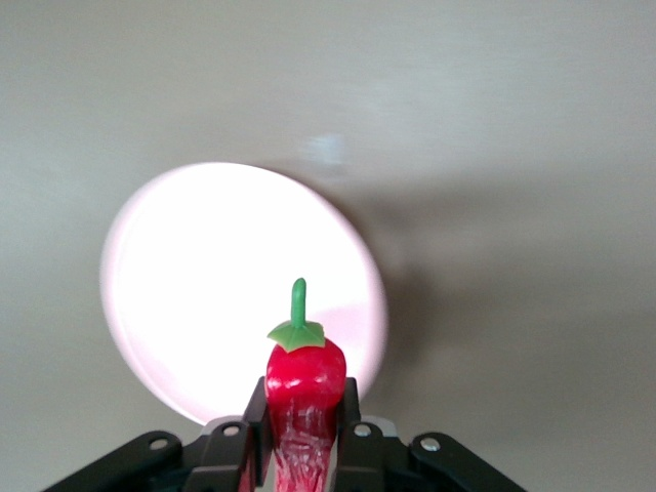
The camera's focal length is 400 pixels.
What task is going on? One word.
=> Grasping
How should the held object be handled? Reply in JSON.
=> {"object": "red pepper with green stem", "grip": "hold the red body between both fingers", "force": "gentle", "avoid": "pulling on the stem"}
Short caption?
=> Red pepper held in a black gripper
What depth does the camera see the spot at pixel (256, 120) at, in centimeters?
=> 25.8 cm
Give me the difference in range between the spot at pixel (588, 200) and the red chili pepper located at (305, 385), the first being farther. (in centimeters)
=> 9.4 cm
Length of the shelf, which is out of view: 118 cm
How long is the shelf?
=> The shelf is 118 cm long.
